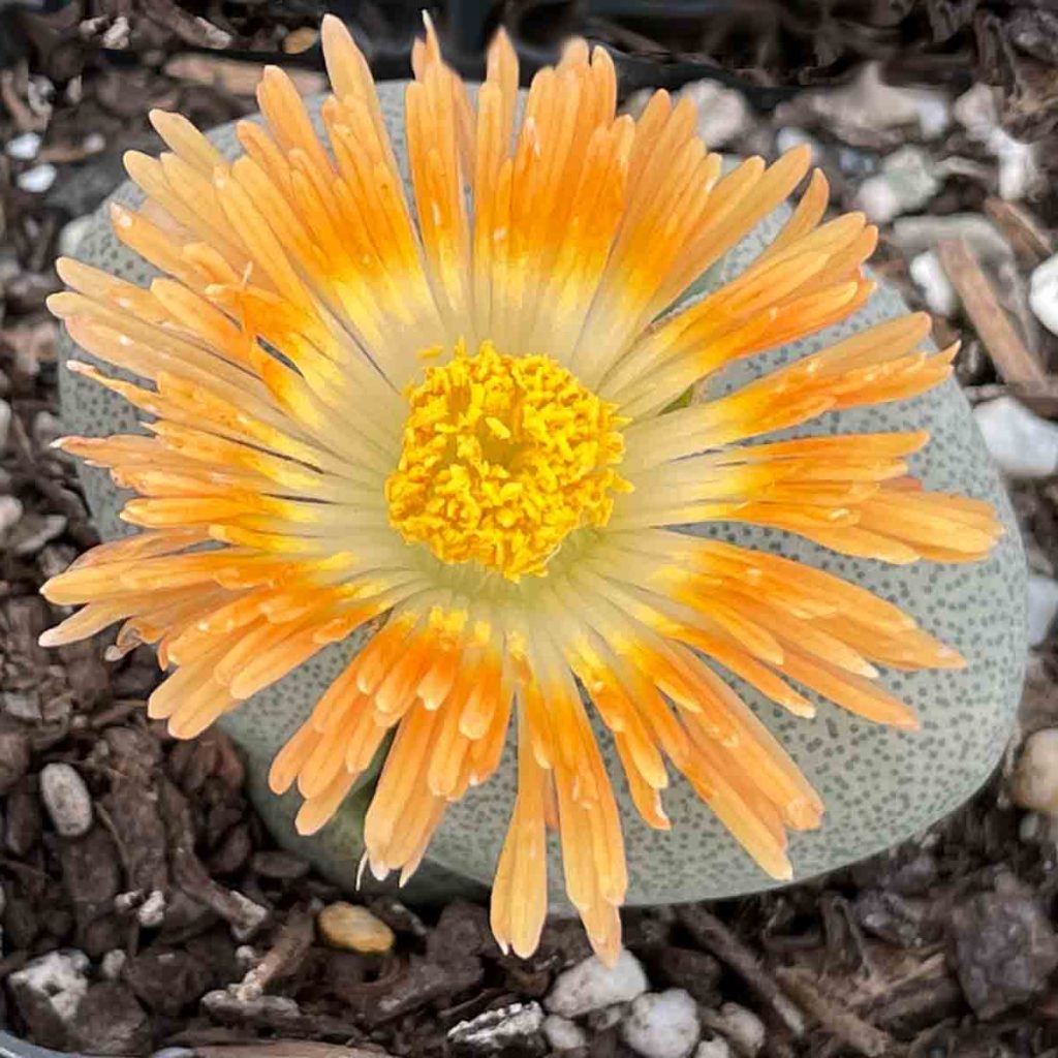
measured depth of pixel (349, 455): 12.4 cm
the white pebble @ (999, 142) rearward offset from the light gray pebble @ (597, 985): 2.4 cm
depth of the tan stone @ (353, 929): 14.6 cm
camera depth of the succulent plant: 12.0 cm
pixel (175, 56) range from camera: 17.1 cm
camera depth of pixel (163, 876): 14.6 cm
